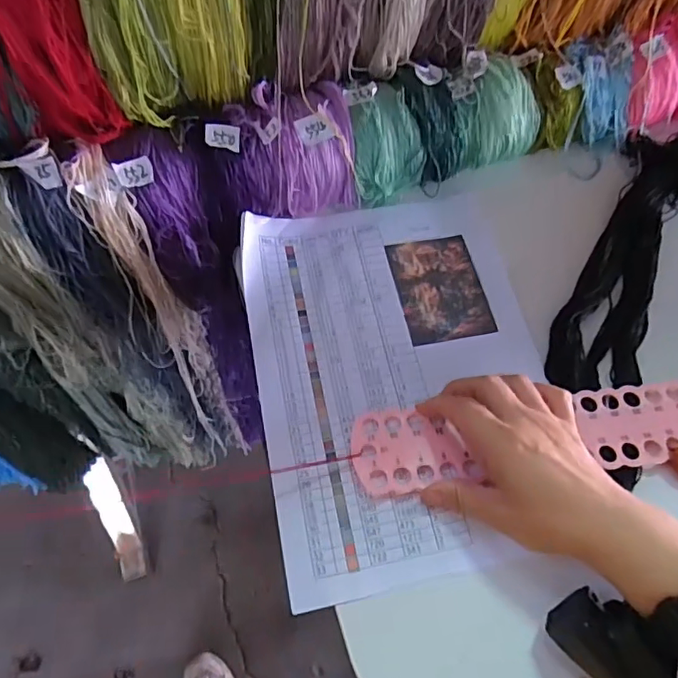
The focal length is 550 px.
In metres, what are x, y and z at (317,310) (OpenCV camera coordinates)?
(-0.016, -0.023, 0.426)

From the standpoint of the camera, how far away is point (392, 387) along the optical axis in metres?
0.397

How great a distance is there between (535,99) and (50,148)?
39.0 cm

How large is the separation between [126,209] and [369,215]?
0.633 feet

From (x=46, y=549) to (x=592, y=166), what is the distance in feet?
4.157

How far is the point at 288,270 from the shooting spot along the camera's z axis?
443 mm

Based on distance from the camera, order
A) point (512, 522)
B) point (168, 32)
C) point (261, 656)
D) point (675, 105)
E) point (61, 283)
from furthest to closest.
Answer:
1. point (261, 656)
2. point (675, 105)
3. point (61, 283)
4. point (168, 32)
5. point (512, 522)

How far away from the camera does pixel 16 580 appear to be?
1.173 meters

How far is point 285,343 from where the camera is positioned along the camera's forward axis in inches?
16.22

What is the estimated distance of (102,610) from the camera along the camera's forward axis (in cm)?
113.8

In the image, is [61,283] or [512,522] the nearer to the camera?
[512,522]

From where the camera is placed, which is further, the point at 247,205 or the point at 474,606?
the point at 247,205

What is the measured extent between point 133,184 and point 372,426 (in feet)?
0.796

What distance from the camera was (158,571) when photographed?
1.183m

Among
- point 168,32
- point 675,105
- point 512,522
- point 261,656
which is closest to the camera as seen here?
point 512,522

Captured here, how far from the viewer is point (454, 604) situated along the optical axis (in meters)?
0.338

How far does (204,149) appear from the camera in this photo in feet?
1.323

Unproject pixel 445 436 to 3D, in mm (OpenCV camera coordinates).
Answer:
(74, 67, 377)

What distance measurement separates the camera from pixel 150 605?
1157 millimetres

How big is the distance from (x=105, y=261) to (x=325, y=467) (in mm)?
233

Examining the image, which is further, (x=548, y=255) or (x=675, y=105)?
(x=675, y=105)

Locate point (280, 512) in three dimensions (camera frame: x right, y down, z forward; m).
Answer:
(-0.038, 0.112, 0.356)

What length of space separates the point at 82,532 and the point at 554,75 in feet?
4.001
